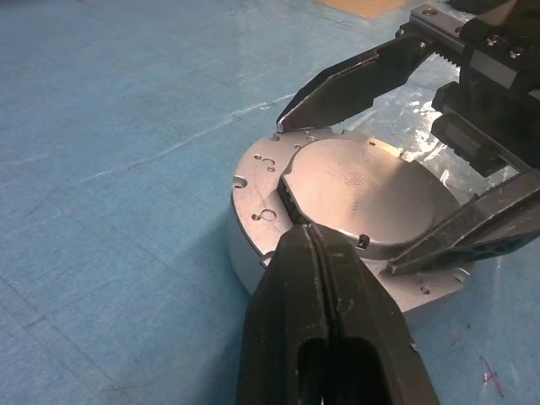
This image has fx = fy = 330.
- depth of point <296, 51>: 12.8 in.
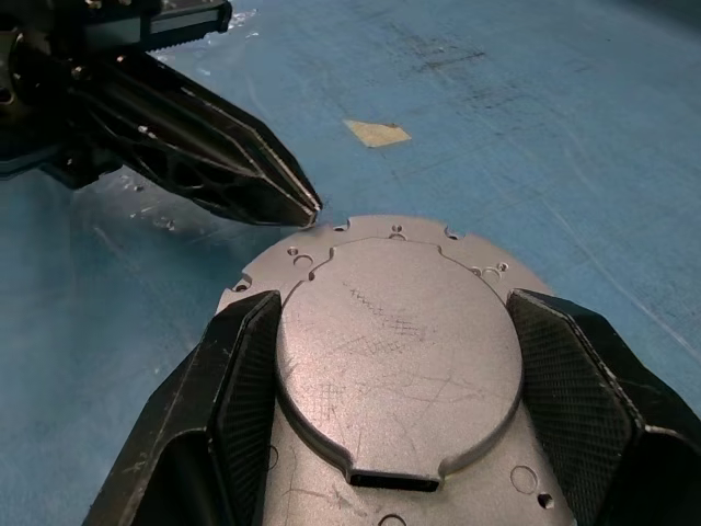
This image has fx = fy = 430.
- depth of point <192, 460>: 2.3 in.
